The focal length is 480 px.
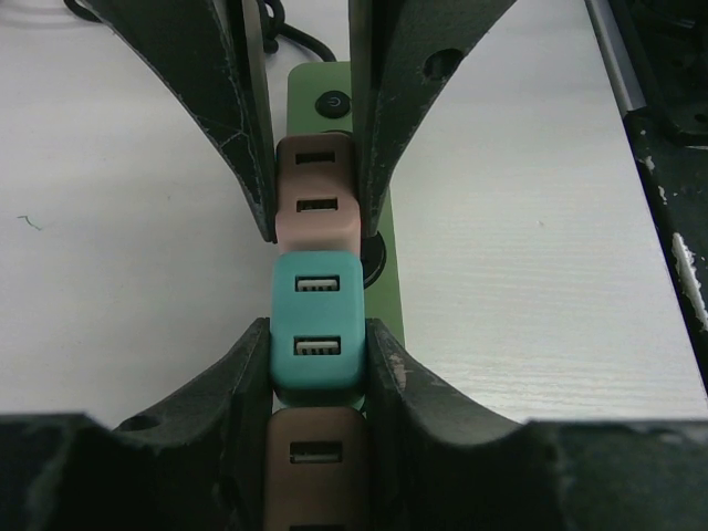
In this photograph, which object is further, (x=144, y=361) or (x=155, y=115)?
(x=155, y=115)

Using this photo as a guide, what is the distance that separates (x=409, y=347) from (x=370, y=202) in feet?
0.277

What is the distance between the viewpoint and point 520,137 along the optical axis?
0.256m

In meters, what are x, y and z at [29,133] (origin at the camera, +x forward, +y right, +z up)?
(0.262, -0.186, 0.076)

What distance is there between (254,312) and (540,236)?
13.7 centimetres

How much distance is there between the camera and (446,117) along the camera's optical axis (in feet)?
0.864

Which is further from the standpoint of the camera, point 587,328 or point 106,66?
point 106,66

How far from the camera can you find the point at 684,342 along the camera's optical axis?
20.5cm

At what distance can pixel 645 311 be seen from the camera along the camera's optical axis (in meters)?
0.211

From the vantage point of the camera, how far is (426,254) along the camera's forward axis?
22.4 centimetres

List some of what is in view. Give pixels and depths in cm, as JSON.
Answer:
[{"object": "brown plug", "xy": [314, 465], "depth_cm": 10.7}, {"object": "teal plug", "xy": [318, 299], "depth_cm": 12.3}]

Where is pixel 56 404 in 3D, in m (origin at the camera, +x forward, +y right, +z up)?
(0.192, -0.125, -0.058)

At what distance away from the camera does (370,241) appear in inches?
7.43

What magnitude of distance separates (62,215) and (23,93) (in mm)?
103

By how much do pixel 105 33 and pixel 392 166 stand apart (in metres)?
0.275

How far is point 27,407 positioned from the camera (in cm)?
19.1

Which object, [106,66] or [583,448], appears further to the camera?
[106,66]

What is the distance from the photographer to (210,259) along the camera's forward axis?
0.223m
